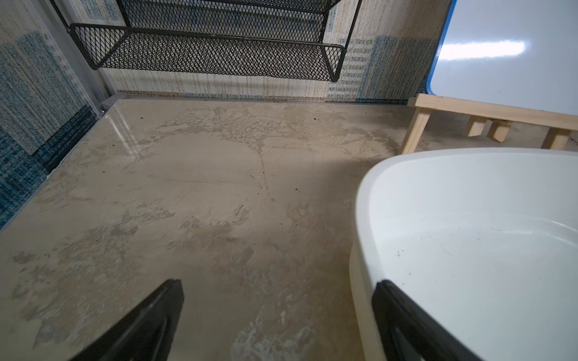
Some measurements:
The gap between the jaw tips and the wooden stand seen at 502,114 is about 31.9 centimeters.
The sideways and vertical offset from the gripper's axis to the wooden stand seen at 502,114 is 26.1 centimeters to the right and 4.1 centimeters up.
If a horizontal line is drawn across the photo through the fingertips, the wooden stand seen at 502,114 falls above it.
